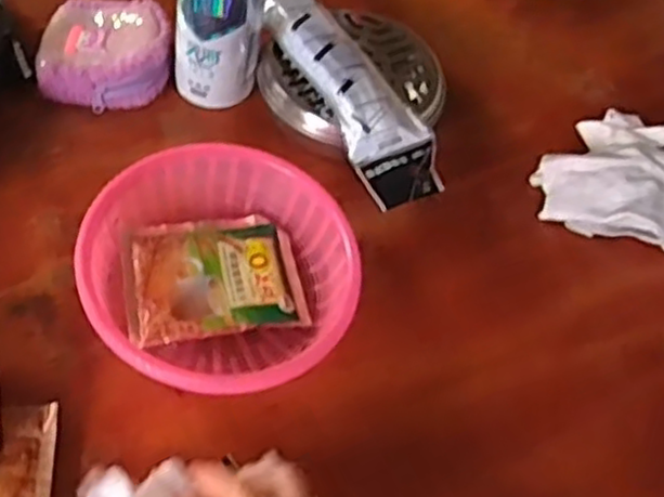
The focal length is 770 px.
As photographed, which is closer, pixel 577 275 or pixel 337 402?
pixel 337 402

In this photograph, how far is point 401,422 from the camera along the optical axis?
49.8cm

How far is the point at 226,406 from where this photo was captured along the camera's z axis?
0.468 meters

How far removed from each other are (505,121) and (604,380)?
0.221 meters

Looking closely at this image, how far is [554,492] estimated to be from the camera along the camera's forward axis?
0.496m

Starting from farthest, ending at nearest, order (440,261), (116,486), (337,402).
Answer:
(440,261)
(337,402)
(116,486)

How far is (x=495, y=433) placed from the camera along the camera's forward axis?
0.511 metres

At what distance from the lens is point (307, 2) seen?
602 millimetres

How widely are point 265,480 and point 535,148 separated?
362 mm

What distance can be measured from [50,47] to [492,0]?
40.2 centimetres

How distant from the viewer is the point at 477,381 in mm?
527

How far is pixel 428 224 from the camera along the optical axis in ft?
1.897

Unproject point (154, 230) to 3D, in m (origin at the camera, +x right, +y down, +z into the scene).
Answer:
(-0.121, -0.013, 0.513)

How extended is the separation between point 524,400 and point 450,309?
2.80 inches

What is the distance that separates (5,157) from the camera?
1.757 feet

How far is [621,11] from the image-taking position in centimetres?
74.9

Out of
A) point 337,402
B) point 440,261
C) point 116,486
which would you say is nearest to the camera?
point 116,486

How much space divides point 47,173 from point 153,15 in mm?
161

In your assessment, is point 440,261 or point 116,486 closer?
point 116,486

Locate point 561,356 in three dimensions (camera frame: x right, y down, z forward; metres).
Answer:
(0.146, 0.068, 0.550)

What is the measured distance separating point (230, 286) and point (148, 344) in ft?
0.210

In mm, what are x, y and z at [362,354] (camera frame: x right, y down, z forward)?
(16, 65, 511)
